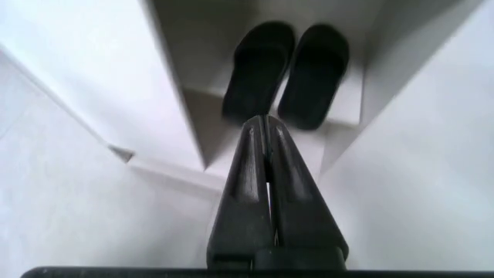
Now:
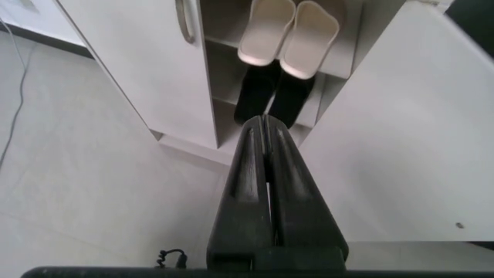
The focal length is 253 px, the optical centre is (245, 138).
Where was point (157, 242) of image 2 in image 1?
out of view
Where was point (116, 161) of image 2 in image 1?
[73, 189]
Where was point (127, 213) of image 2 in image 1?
[79, 263]
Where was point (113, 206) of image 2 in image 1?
[61, 254]
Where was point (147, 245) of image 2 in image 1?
out of view
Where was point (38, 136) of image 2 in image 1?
out of view
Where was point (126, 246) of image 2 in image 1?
out of view
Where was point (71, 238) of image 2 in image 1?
out of view
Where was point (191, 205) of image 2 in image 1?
[170, 249]
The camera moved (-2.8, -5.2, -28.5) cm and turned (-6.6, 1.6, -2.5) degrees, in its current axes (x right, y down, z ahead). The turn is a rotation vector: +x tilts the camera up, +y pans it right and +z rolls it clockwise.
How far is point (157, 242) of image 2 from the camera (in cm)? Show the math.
Same point in image 1: out of view, so can't triangulate
Depth by eye ≈ 98.0 cm
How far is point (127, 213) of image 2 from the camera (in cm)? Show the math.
Same point in image 1: (79, 263)
Lens distortion: small
Corrected for the turn = (79, 263) rotated by (6.6, -1.6, 2.5) degrees = (72, 223)
Shift in x = 72 - 127 = -55 px
Pixels from centre = 72 - 245 = -173 px
Depth = (focal length * move right - pixels from centre * move ahead) / shift = (253 * (-2.8) - (-173) * (-28.5)) / (-55) = (-708.4 - 4930.5) / (-55) = -5638.9 / (-55) = 102.5 cm
